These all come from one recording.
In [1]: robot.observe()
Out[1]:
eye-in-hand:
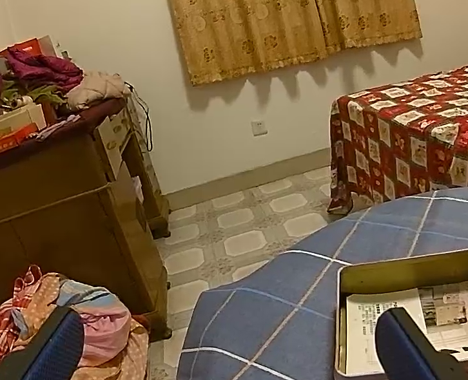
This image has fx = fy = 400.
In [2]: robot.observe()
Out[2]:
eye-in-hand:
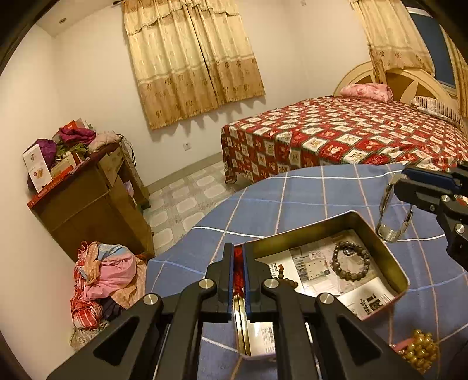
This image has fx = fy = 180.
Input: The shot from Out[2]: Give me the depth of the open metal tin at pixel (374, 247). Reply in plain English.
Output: The open metal tin at pixel (374, 247) sits about 0.188 m away.
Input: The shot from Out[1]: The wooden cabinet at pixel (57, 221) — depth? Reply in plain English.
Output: I'd estimate 1.153 m.
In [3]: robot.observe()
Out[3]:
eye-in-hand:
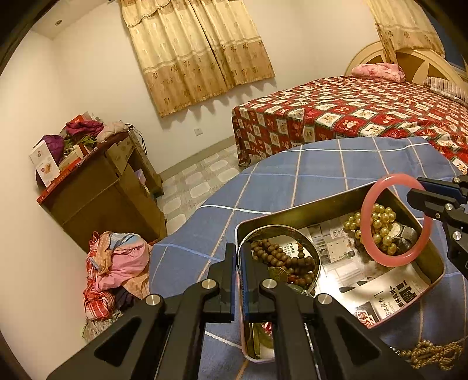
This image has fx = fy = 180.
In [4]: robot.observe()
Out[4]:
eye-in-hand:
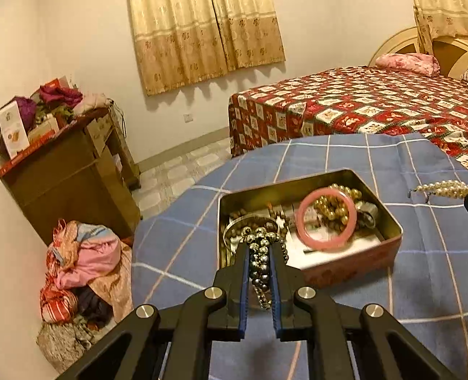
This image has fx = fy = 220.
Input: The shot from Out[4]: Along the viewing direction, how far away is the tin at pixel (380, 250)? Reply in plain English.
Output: Depth: 0.182 m.
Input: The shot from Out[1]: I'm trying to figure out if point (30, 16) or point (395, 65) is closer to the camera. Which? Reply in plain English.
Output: Looks like point (30, 16).
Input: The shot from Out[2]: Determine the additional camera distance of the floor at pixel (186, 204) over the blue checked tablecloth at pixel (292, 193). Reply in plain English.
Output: That's about 1.281 m.
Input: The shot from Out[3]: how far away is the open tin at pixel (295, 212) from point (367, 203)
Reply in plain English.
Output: About 0.095 m apart.
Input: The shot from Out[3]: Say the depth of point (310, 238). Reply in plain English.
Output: 0.208 m, roughly.
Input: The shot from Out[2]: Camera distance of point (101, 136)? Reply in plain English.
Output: The camera is 1.059 m from point (101, 136).
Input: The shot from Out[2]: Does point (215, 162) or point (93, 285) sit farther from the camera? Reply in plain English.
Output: point (215, 162)
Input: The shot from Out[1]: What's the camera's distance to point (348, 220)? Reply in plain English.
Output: It's 0.556 m away.
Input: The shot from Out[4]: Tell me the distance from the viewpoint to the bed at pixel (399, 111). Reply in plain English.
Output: I'd say 0.530 m.
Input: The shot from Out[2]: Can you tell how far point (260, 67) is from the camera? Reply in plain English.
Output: 1.930 m, roughly.
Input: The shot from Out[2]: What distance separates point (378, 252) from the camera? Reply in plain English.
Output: Depth: 0.179 m.
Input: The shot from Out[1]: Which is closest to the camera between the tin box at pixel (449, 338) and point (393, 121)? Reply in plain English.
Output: The tin box at pixel (449, 338) is closer to the camera.
